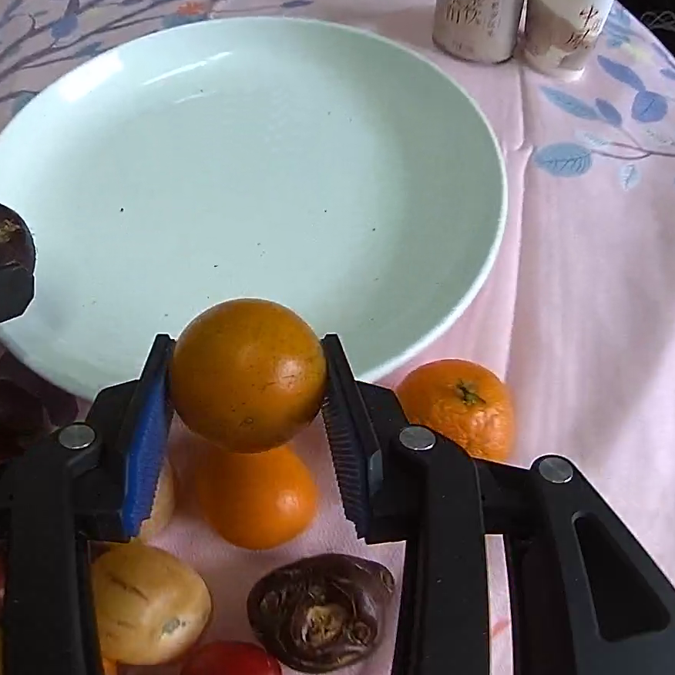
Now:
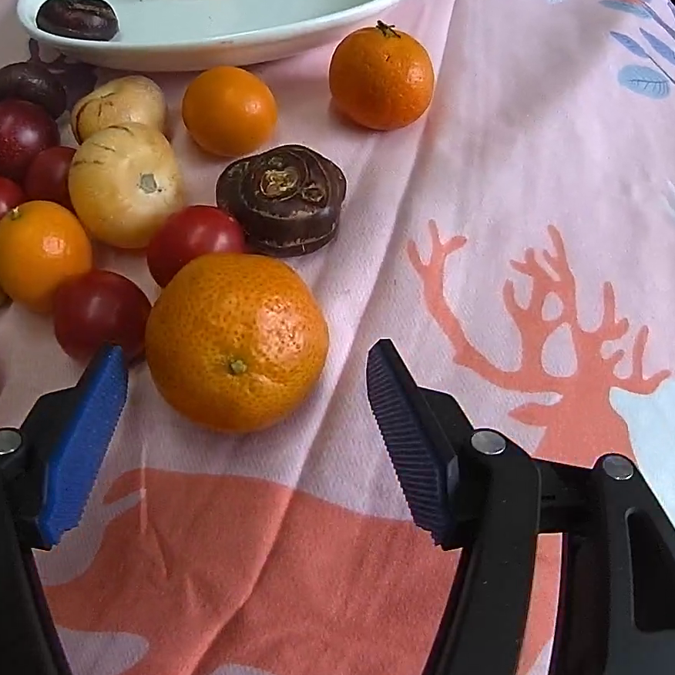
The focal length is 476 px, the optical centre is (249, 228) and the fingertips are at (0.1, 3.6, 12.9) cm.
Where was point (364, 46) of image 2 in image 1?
[437, 419]
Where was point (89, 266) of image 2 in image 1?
out of view
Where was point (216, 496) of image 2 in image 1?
out of view
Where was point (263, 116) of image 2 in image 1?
[301, 511]
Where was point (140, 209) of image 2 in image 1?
[165, 645]
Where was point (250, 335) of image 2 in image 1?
out of view
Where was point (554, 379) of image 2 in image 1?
out of view
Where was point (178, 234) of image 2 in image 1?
out of view
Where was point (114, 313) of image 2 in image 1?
out of view
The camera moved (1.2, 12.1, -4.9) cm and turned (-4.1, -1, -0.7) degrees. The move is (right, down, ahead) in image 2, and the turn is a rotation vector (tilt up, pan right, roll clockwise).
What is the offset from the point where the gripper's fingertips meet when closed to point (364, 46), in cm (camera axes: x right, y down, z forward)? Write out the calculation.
In image 1: (437, 419)
Lens distortion: too large to triangulate
Depth by eye ~ 17.6 cm
Right of the camera ~ 4.6 cm
Down from the camera ~ -7.3 cm
From the fingertips = (right, down, depth) - fingertips = (4.6, -7.3, 17.6) - (0.1, 3.6, 12.9) = (4.5, -10.9, 4.7) cm
Would the fingertips close on that exact spot? no
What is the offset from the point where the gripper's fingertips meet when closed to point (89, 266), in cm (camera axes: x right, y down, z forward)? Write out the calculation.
In image 1: out of view, so can't triangulate
Depth by eye ~ 15.0 cm
Right of the camera ~ -5.3 cm
Down from the camera ~ 1.3 cm
From the fingertips = (right, down, depth) - fingertips = (-5.3, 1.3, 15.0) - (0.1, 3.6, 12.9) = (-5.4, -2.3, 2.1) cm
Would the fingertips close on that exact spot? no
